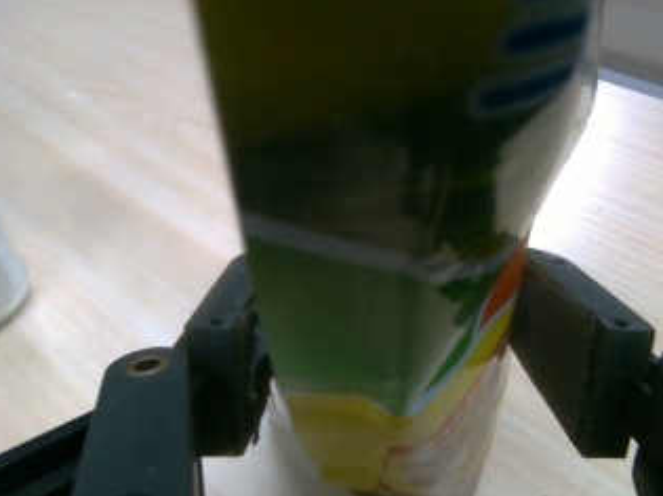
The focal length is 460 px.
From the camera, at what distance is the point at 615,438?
0.230 feet

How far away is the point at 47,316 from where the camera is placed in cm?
19.4

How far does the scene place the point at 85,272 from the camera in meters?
0.213

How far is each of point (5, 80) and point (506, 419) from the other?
0.401 metres

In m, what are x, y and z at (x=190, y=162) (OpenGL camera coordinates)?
(-0.086, 0.052, -0.283)

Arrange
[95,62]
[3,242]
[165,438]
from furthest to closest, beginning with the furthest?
[95,62] > [3,242] > [165,438]

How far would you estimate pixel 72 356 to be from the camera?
0.593 ft

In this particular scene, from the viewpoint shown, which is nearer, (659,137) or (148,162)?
(148,162)

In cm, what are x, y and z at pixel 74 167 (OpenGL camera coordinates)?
(-14.9, 4.7, -27.3)

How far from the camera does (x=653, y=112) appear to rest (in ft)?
1.263

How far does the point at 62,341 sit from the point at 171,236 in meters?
0.070

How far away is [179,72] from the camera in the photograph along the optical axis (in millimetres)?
377

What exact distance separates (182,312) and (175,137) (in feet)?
0.491

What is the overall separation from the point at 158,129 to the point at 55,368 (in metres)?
0.183

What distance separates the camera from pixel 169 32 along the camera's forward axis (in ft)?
1.437

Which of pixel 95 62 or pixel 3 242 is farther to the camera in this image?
pixel 95 62

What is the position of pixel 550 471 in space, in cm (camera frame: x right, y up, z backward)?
(7.7, -7.9, -15.6)

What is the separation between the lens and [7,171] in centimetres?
26.7

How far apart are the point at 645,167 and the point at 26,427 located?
38.1 centimetres

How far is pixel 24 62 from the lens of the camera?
372 mm

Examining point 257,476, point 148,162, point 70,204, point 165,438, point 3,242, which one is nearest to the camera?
point 165,438

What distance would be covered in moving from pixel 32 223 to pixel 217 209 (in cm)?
9.0

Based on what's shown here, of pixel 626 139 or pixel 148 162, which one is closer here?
pixel 148 162
